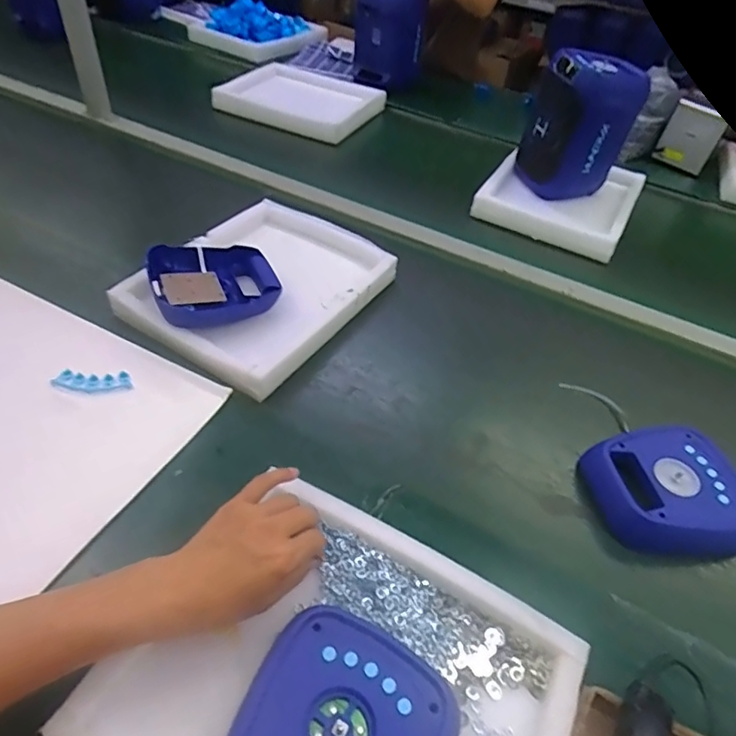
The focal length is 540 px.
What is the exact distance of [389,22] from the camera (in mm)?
1435

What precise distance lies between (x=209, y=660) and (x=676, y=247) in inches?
43.17

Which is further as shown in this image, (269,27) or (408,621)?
(269,27)

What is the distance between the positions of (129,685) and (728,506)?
0.64m

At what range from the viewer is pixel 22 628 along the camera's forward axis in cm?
38.9

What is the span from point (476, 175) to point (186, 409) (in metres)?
0.96

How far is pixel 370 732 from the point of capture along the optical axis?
413mm

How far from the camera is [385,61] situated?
150.2 centimetres

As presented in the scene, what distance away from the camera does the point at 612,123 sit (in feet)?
3.34

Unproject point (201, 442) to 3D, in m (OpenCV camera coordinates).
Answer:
(-0.197, 0.088, 0.633)

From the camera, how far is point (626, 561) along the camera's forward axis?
593 millimetres

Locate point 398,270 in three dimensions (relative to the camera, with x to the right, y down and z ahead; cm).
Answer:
(4.9, -15.8, 87.0)

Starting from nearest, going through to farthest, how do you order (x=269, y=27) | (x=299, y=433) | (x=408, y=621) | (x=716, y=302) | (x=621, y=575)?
(x=408, y=621)
(x=621, y=575)
(x=299, y=433)
(x=716, y=302)
(x=269, y=27)

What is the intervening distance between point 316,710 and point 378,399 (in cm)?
38.9

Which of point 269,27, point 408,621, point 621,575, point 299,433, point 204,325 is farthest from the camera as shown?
point 269,27

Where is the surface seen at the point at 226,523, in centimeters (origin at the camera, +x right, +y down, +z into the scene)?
(-12.4, 13.5, 46.8)

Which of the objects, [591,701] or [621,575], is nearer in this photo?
[591,701]

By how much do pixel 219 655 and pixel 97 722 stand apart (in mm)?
99

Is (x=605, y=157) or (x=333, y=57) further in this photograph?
(x=333, y=57)

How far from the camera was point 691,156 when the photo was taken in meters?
1.25

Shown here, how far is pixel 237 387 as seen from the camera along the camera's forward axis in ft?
2.29

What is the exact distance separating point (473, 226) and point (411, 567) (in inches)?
28.79

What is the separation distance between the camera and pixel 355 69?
152.5cm
